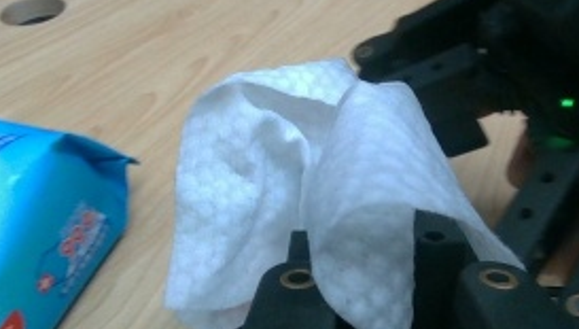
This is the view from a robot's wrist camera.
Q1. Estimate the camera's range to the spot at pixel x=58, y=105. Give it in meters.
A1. Along the camera's viewing axis, the spot at pixel x=58, y=105 is 0.310 meters out.

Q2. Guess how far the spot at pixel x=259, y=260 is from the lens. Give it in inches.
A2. The camera sees the spot at pixel x=259, y=260 at a depth of 4.5 inches.

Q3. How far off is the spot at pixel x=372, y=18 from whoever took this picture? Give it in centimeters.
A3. Seen from the camera, the spot at pixel x=372, y=18 lies at a depth of 37.4 centimeters.

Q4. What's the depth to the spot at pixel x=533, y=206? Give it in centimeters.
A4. The z-distance from the camera to the spot at pixel x=533, y=206 is 10.5 centimeters.

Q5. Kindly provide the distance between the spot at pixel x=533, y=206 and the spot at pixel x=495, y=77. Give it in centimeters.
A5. The distance separating the spot at pixel x=533, y=206 and the spot at pixel x=495, y=77 is roughly 4.5 centimeters.

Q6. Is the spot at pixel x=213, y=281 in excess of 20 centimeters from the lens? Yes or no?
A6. no

